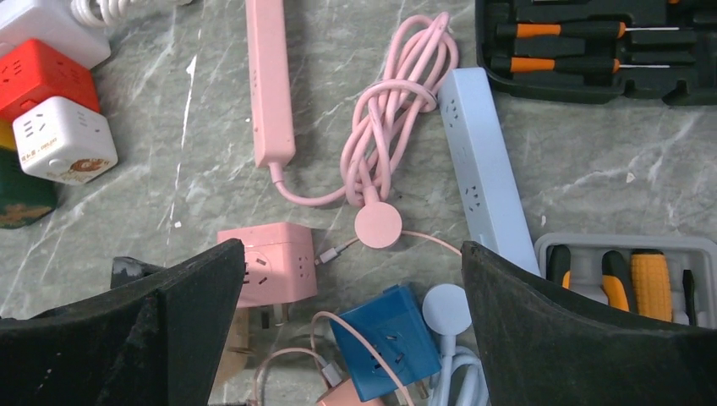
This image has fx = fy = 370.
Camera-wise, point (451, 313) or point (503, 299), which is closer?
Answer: Point (503, 299)
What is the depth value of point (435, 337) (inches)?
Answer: ~10.7 in
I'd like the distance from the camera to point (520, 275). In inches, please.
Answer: ~4.0 in
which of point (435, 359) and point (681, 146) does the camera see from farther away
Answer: Point (681, 146)
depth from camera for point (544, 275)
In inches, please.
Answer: ~10.4 in
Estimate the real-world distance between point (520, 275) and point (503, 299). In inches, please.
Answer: ~0.3 in
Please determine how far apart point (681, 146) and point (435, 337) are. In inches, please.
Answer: ~9.5 in
